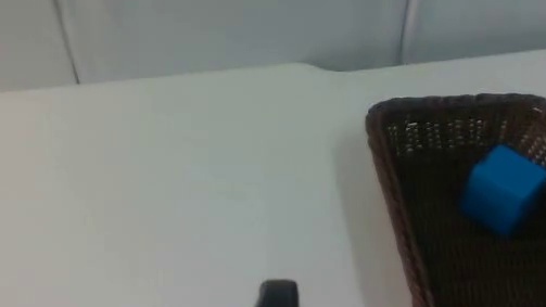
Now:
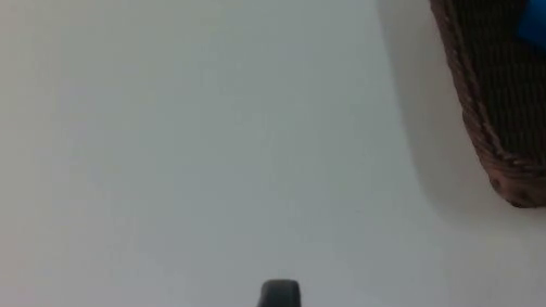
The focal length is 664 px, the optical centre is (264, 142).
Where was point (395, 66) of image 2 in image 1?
[351, 235]
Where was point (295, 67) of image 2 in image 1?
[259, 236]
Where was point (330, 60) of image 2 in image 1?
[291, 228]
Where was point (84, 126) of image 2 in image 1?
[57, 299]
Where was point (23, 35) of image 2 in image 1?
[1, 201]
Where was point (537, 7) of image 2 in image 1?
[476, 188]
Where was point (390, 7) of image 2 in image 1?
[346, 174]
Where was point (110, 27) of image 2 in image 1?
[85, 193]
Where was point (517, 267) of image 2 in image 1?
out of view
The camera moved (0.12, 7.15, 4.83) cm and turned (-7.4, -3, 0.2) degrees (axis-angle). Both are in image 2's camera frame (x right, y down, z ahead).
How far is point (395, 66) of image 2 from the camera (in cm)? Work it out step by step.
In image 1: (351, 235)
Lens distortion: small
Without the rotation = (351, 235) rotated by (7.4, 3, -0.2) degrees = (386, 149)
Shift in y = 149 - 66 = 83 px
Pixels from centre = 149 - 142 = 7 px
Depth = (focal length * move down - pixels from centre * move ahead) / shift = (664 * 7.15 - 7 * 4.83) / 83 = (4747.6 - 33.81) / 83 = 4713.79 / 83 = 56.8 cm
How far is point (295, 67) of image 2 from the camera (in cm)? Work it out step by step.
In image 1: (259, 236)
Lens distortion: small
Without the rotation = (259, 236) rotated by (7.4, 3, -0.2) degrees = (294, 150)
Shift in y = 150 - 67 = 83 px
Pixels from centre = 150 - 142 = 8 px
Depth = (focal length * move down - pixels from centre * move ahead) / shift = (664 * 7.15 - 8 * 4.83) / 83 = (4747.6 - 38.64) / 83 = 4708.96 / 83 = 56.7 cm
